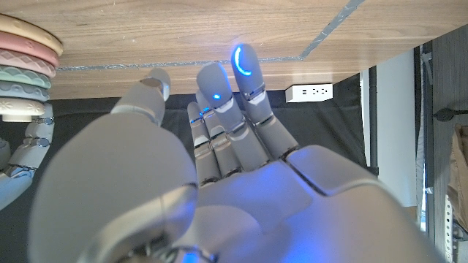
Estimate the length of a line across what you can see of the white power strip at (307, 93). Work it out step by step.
Physical size ≈ 15.2 cm
Edges: (286, 94), (332, 92)
Apparent size = sqrt((332 - 286)^2 + (94 - 92)^2) = 46 px
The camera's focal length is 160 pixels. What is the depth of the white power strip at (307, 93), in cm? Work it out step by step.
Depth = focal length * physical size / apparent size = 160 * 15.2 / 46 = 52.9 cm
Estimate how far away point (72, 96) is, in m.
0.561
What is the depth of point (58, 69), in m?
0.354
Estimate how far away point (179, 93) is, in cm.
58.9
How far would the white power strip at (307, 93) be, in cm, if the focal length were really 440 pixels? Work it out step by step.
Depth = focal length * physical size / apparent size = 440 * 15.2 / 46 = 145.4 cm
